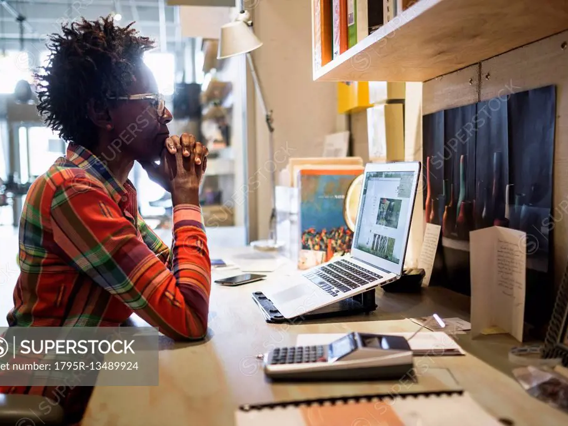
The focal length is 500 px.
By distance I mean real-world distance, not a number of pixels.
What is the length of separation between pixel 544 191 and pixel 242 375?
29.6 inches

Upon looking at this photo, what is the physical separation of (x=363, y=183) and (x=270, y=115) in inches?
40.3

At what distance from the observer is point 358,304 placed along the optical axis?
1.24m

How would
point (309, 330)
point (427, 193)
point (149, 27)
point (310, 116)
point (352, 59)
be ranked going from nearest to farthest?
point (309, 330) → point (352, 59) → point (427, 193) → point (310, 116) → point (149, 27)

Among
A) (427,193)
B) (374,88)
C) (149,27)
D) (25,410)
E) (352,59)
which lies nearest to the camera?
(25,410)

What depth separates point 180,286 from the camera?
3.35ft

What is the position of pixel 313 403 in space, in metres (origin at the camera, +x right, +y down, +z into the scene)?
(0.04, 0.28, 0.73)

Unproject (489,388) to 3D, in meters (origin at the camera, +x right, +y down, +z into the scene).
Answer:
(0.31, 0.27, 0.76)

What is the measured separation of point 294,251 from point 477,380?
1.23 metres

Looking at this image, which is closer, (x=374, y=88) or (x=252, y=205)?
(x=374, y=88)

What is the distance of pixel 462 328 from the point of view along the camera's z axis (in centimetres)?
107

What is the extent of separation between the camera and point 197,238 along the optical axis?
113 centimetres

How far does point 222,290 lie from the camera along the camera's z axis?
1.53 metres

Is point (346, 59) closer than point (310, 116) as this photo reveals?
Yes

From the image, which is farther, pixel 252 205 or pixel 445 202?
pixel 252 205

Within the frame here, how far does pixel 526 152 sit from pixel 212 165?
7.65 ft

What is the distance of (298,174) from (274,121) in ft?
3.07

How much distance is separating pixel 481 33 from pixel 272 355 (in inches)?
30.7

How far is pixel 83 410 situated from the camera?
0.96 meters

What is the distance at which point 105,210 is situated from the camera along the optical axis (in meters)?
0.98

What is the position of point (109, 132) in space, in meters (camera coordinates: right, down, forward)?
(-0.39, -0.18, 1.13)

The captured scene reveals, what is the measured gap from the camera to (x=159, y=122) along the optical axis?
1.20m

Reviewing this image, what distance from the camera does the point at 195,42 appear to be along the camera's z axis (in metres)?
3.34
